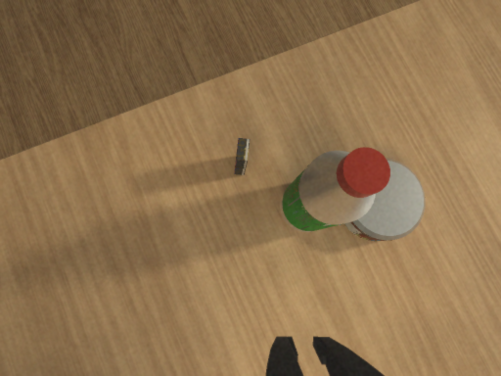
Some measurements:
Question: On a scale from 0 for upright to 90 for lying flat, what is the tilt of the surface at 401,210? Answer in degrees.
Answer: 90

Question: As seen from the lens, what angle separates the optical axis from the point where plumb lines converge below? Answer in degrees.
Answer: 12

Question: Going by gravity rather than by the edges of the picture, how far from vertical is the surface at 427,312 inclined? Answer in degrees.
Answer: 90

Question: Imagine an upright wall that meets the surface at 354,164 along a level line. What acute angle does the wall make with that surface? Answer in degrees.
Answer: 90

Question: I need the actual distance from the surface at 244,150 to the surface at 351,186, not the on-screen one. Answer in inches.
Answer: 5.1

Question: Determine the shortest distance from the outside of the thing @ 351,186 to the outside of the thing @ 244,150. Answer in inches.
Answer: 1.8

